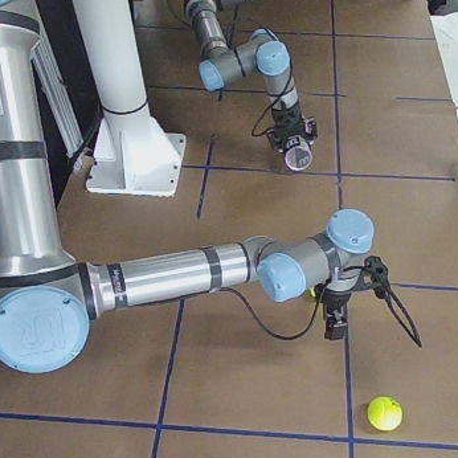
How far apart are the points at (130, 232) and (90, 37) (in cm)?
47.3
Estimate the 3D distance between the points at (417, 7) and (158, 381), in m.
1.925
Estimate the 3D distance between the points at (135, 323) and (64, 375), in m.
0.194
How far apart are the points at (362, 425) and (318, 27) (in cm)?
163.4
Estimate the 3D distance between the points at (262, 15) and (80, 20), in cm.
113.0
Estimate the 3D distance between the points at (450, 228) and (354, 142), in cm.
42.8
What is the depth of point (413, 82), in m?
1.738
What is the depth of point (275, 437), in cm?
100.8
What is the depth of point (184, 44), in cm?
187.4
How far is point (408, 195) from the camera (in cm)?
141.0
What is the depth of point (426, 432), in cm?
101.4
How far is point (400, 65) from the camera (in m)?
1.794
